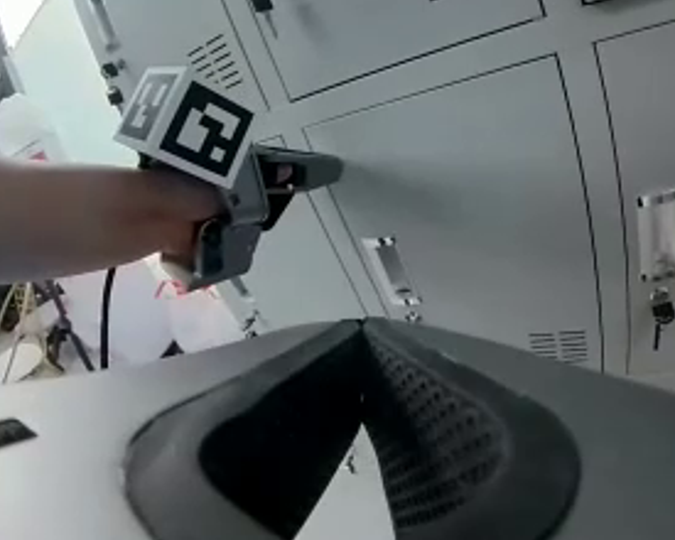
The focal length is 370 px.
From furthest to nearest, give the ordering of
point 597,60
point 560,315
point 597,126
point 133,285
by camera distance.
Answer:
point 133,285
point 560,315
point 597,126
point 597,60

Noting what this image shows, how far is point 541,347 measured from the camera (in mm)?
443

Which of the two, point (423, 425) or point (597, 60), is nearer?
point (423, 425)

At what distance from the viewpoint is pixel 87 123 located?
76.16 inches

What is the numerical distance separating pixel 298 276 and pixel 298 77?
286mm

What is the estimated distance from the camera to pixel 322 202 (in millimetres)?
432

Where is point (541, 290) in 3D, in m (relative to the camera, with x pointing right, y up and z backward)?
(0.221, -0.033, -0.388)

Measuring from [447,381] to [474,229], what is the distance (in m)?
0.315

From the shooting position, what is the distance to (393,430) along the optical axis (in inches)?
4.19

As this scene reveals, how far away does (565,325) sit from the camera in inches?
15.99

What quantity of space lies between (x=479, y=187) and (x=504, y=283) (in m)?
0.125

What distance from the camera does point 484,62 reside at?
25.5 centimetres

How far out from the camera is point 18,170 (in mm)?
207

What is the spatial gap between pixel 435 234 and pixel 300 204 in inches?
6.55

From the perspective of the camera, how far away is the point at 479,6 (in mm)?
226

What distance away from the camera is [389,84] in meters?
0.304

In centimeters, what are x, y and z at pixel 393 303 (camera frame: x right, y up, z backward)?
(7.2, -4.4, -49.4)

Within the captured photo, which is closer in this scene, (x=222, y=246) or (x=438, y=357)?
(x=438, y=357)

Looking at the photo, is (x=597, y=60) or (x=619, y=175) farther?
(x=619, y=175)

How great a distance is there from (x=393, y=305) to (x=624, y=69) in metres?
0.375

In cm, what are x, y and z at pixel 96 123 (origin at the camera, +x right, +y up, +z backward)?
(-144.9, 76.3, -188.3)

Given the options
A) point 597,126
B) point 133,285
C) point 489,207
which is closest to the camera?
point 597,126
